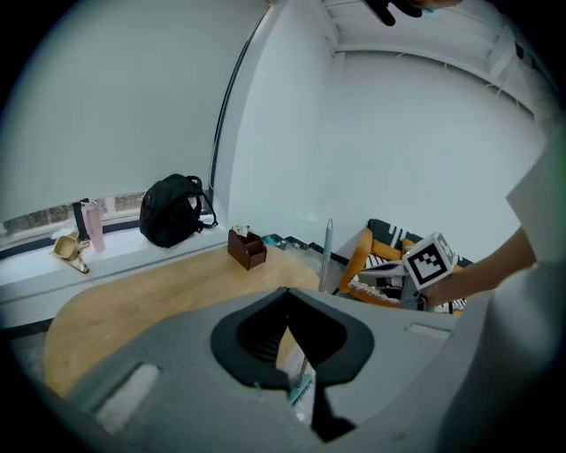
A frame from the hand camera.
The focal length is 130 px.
true distance the point at (217, 265) to the point at (187, 266) - 11.7 cm
depth to the point at (372, 260) - 94.0 cm
the point at (187, 266) observed depth - 43.4 cm
the point at (281, 240) / the point at (371, 114) distance - 161.7 cm
camera-to-point at (219, 226) distance - 92.2 cm
camera depth of the point at (371, 114) - 101.7 cm
lens-to-point at (217, 265) distance - 48.8 cm
sensor-to-point at (209, 301) distance - 34.1 cm
